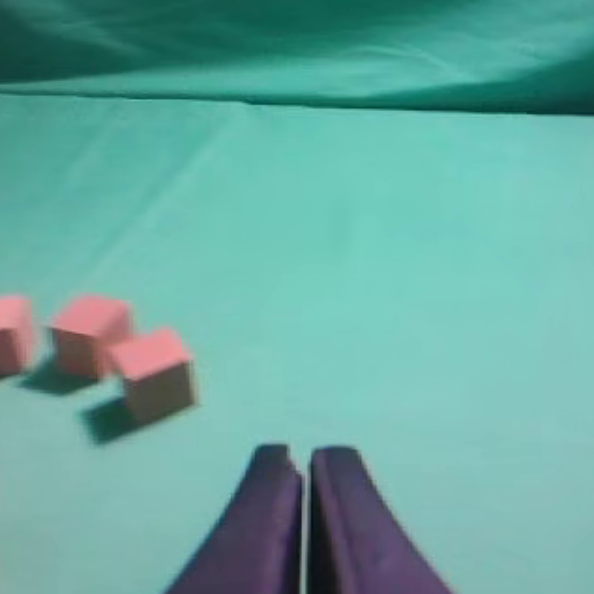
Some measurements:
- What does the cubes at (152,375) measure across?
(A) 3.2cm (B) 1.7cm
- A
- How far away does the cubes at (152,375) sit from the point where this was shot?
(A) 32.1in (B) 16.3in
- B
